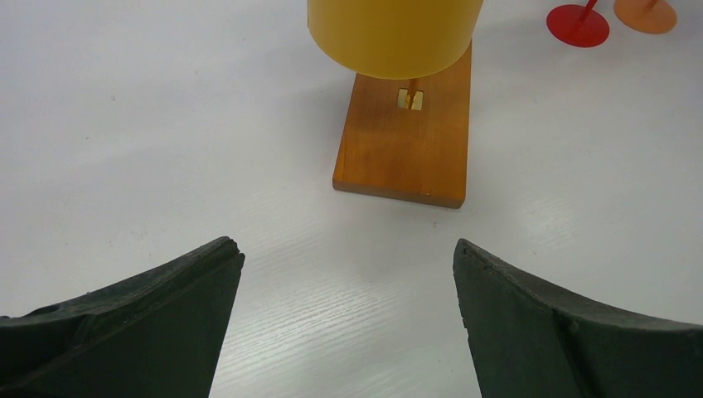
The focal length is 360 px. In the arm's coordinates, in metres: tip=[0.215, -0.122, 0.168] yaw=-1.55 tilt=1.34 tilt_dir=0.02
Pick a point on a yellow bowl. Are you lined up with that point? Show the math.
Yellow bowl: pixel (396, 39)
Spot straight below the gripper: (351, 310)
Error right in the image ≈ 0.022 m
Error up in the image ≈ 0.083 m
Image right, in the arm's axes = (cos(yaw), sin(yaw)) = (cos(-1.55), sin(-1.55)) = (0.021, -1.000)
Image up, in the arm's axes = (-sin(yaw), cos(yaw)) = (1.000, 0.021)
Move = error right × image right + error up × image up = 0.022 × (0.021, -1.000) + 0.083 × (1.000, 0.021) = (0.083, -0.020) m
New position = tip + move = (0.215, -0.122) + (0.083, -0.020) = (0.298, -0.142) m
Length of the move = √(0.083² + (-0.020)²) = 0.085 m
Lined up (within 0.02 m)? 0.085 ≥ 0.02, so no
